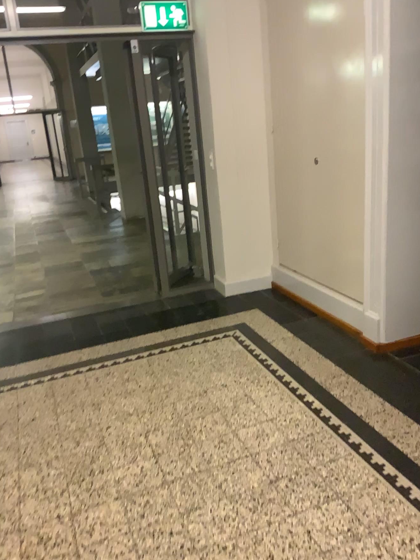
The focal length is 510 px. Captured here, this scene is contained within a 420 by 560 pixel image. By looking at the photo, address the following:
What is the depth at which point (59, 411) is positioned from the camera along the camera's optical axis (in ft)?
9.25

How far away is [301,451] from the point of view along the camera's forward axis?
231 cm

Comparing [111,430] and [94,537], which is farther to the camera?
[111,430]

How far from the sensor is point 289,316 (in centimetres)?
386

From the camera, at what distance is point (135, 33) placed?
3923 millimetres

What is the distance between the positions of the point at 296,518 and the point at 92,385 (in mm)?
1571

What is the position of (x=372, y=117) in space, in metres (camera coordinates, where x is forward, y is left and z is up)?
(2.81, -0.91, 0.92)

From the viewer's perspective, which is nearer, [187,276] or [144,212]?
[144,212]

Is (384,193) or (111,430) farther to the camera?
(384,193)

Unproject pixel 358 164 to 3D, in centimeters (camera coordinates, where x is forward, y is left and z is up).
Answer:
(303, -90, 70)

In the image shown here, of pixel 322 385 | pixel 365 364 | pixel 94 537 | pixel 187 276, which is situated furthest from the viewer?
pixel 187 276

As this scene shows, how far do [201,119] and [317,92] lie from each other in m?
1.09

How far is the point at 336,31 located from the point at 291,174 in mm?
1128

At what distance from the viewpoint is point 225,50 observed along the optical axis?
3817 mm

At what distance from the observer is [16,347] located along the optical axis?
374 centimetres

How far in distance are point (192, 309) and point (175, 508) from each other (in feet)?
7.40

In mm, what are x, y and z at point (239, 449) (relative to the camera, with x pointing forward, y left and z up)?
(2368, -138, -788)

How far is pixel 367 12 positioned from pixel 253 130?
154cm

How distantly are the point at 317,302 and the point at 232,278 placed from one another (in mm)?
888

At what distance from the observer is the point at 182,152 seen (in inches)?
192

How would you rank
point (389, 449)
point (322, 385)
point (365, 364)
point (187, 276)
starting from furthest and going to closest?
1. point (187, 276)
2. point (365, 364)
3. point (322, 385)
4. point (389, 449)

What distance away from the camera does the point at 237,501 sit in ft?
6.72

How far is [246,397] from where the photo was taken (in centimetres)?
280
